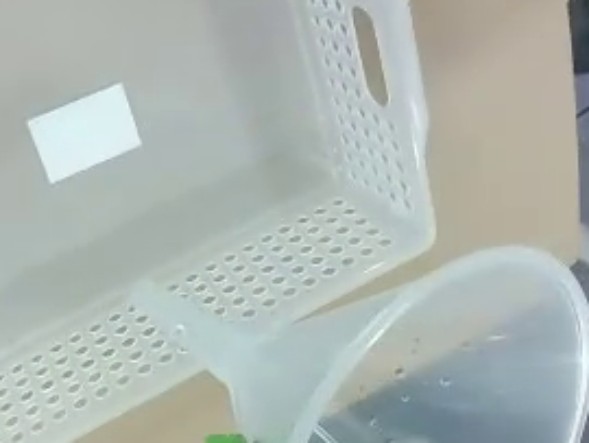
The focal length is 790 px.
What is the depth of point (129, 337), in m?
0.42
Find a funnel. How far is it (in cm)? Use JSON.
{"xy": [428, 402], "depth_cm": 18.2}
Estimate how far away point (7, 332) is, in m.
0.41
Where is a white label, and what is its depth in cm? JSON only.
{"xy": [83, 134], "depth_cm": 38.1}
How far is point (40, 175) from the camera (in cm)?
38.1
